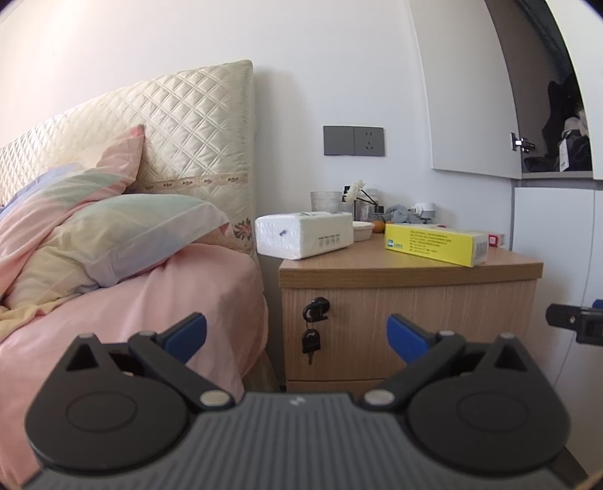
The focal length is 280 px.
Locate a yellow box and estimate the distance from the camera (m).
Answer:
(437, 243), 0.344 m

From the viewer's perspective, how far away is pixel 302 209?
75.9 centimetres

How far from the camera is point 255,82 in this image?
0.693m

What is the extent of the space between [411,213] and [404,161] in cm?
15.5

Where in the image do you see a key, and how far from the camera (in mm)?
[311,341], 330 mm

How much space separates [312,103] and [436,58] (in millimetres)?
427

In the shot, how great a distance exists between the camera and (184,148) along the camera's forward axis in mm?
603

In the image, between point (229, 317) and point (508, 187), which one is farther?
point (508, 187)

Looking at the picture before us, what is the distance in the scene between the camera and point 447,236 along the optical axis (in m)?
0.329

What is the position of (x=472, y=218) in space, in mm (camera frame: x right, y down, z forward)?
(531, -98, 738)

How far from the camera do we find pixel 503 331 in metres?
0.332

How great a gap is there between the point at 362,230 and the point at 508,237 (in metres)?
0.618

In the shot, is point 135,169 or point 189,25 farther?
point 189,25

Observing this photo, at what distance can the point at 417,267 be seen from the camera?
31.9 cm

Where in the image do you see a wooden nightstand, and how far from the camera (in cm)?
(430, 308), 33.2 cm

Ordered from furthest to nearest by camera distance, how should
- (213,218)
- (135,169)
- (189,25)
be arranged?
(189,25), (135,169), (213,218)

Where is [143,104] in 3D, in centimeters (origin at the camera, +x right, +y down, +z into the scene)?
(-42.8, -39.8, 59.7)

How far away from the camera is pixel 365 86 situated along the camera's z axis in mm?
683

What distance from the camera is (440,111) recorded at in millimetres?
661

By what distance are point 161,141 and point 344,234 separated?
0.516 metres

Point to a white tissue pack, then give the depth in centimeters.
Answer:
(303,234), 35.9 centimeters
